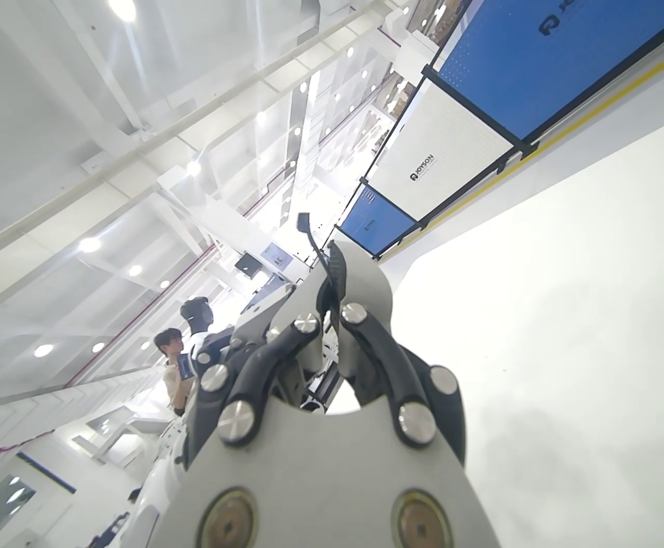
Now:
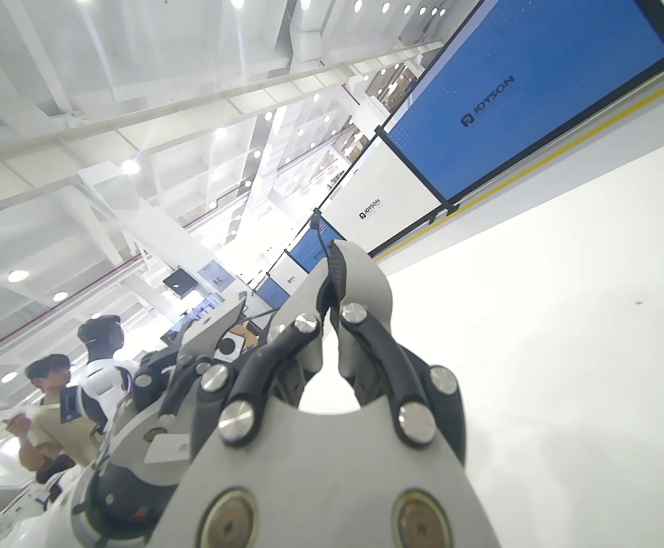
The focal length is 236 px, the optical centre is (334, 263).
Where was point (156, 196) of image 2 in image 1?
[218, 190]
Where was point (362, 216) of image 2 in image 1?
[413, 177]
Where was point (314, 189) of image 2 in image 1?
[358, 157]
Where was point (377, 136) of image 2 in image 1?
[426, 78]
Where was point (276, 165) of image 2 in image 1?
[317, 139]
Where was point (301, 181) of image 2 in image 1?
[343, 151]
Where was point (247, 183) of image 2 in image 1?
[292, 164]
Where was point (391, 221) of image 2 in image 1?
[448, 178]
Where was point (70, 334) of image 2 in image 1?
[176, 312]
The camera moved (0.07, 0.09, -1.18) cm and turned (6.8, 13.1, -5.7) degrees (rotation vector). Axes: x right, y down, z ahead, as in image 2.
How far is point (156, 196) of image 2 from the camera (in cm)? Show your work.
Match in image 1: (218, 190)
Lens distortion: small
Without the rotation = (218, 190) rotated by (-6.8, -13.1, 5.7) degrees = (155, 196)
Parallax in x = 155 − 156 = -1 px, too small to triangulate
Depth ≈ 647.8 cm
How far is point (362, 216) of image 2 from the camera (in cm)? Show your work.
Match in image 1: (413, 177)
Lens distortion: small
Without the rotation = (413, 177) rotated by (-6.8, -13.1, 5.7) degrees = (361, 216)
Parallax in x = 361 − 362 = -1 px, too small to triangulate
Depth ≈ 297.2 cm
